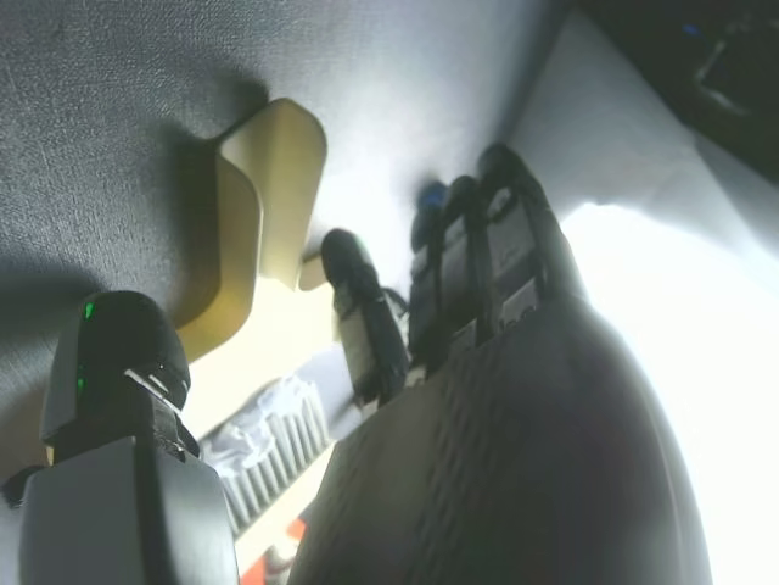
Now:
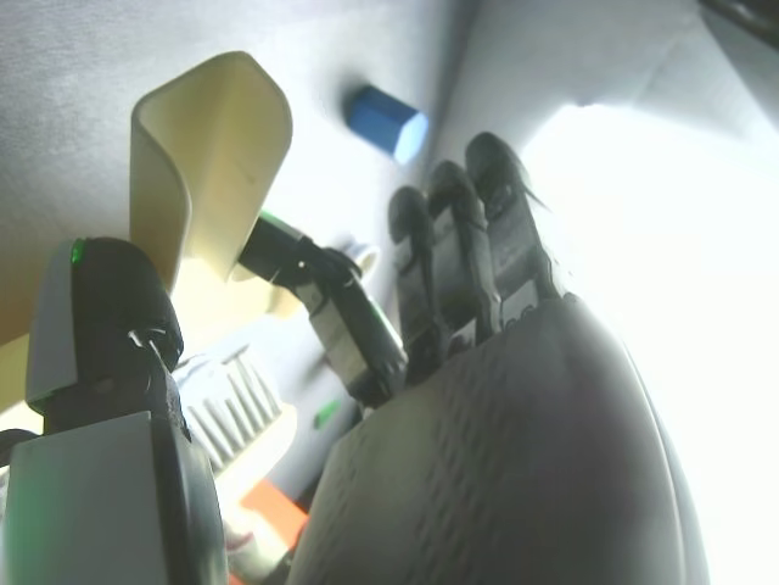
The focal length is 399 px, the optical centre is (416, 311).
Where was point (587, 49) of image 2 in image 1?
[604, 164]
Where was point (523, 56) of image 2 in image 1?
[552, 163]
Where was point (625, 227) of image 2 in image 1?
[629, 301]
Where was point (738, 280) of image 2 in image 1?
[723, 352]
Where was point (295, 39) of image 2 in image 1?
[402, 158]
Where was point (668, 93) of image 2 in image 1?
[668, 203]
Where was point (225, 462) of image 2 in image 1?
[281, 489]
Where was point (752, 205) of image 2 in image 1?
[734, 293]
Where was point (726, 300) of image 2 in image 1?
[713, 367]
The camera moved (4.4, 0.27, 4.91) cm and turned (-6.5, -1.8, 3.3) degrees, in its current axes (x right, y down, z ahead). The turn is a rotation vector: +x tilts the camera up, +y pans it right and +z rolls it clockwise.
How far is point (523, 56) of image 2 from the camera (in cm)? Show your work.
Match in image 1: (552, 163)
Lens distortion: small
Without the rotation = (552, 163) rotated by (6.5, 1.8, -3.3) degrees = (563, 98)
Disparity in y = 98 − 56 = 42 px
Pixels from centre = 98 − 311 = -213 px
Depth = (focal length × move down − pixels from centre × move ahead) / disparity = (399 × 0.27 − (-213) × 4.91) / 42 = (107.73 − (-1045.83)) / 42 = 1153.56 / 42 = 27.5 cm
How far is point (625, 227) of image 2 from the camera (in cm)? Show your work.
Match in image 1: (629, 301)
Lens distortion: small
Without the rotation = (629, 301) rotated by (6.5, 1.8, -3.3) degrees = (646, 242)
Disparity in x = 646 − 625 = 21 px
Pixels from centre = 646 − 416 = 230 px
Depth = (focal length × move right − pixels from centre × move ahead) / disparity = (399 × 4.4 − 230 × 4.91) / 21 = (1755.6 − 1129.3) / 21 = 626.3 / 21 = 29.8 cm
